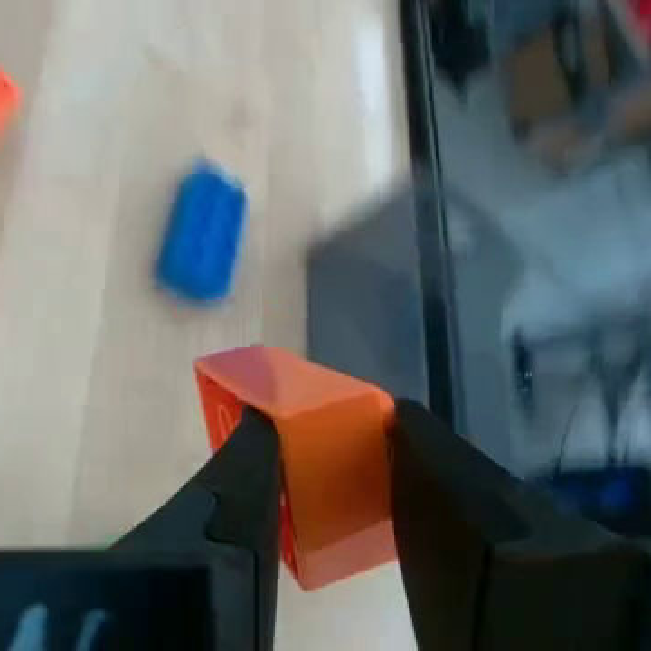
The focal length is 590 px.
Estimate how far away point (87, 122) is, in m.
0.272
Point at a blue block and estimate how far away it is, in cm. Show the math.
Position in the image: (205, 225)
Opposite edges: (188, 297), (219, 170)
Size in the image = √((219 − 188)² + (297 − 170)²) = 131 px
True size ≈ 6.6 cm
Distance = focal length × true size / size in the image = 590 × 6.6 / 131 = 29.7 cm
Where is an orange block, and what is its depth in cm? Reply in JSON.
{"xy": [330, 413], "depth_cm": 9.4}
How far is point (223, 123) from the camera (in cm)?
33.9
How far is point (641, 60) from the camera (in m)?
2.811
